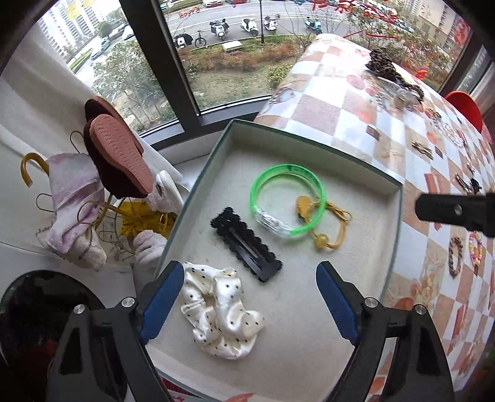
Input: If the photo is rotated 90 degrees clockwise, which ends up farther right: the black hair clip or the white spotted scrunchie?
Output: the black hair clip
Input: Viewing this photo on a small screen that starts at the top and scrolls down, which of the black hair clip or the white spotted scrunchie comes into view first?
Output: the black hair clip
